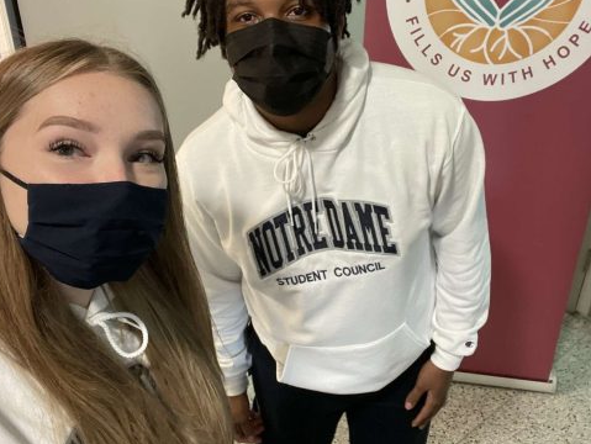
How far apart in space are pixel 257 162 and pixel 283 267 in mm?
196

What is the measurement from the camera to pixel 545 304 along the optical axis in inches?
75.0

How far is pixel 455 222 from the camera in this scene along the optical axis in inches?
42.3

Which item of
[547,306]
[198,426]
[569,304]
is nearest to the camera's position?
[198,426]

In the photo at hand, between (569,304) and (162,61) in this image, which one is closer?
(162,61)

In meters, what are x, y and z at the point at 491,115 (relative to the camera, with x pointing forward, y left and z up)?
(1.62, -0.56, 0.30)

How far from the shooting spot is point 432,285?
1166 mm

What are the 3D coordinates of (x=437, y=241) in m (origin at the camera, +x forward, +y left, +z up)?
(1.13, -0.28, -0.04)

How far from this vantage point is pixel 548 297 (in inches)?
74.5

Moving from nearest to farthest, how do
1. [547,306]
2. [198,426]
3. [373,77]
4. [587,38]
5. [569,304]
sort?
[198,426]
[373,77]
[587,38]
[547,306]
[569,304]

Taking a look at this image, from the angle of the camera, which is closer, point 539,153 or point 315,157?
point 315,157

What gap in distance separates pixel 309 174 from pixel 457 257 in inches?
13.5

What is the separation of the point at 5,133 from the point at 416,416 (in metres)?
0.96

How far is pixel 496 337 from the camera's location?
202cm

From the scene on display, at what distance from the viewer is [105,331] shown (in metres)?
0.78

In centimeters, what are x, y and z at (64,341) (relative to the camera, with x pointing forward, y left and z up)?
(72, 28, -15)

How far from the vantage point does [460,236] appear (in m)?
1.08

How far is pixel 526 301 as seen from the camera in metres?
1.92

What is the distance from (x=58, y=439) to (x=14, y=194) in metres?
0.29

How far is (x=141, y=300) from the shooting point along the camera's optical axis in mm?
831

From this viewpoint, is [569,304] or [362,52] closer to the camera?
[362,52]

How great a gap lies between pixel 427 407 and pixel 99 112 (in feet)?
2.93

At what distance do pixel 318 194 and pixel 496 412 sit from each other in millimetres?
1420
